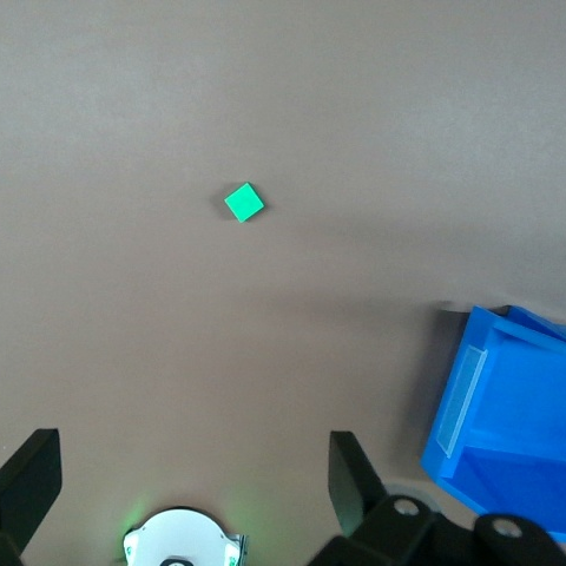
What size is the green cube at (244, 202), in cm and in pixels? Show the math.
Physical span ≈ 4.2 cm
Opposite edges: (234, 188), (254, 216)
Span in the image = √((254 − 234)² + (216 − 188)²) = 34 px
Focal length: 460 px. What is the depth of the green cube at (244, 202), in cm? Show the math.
Depth = focal length × physical span ÷ span in the image = 460 × 4.2 ÷ 34 = 56.8 cm
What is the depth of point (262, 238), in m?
0.601
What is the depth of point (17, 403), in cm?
68.1
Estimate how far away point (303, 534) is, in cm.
72.1
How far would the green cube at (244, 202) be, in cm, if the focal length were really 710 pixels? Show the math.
Depth = focal length × physical span ÷ span in the image = 710 × 4.2 ÷ 34 = 87.7 cm
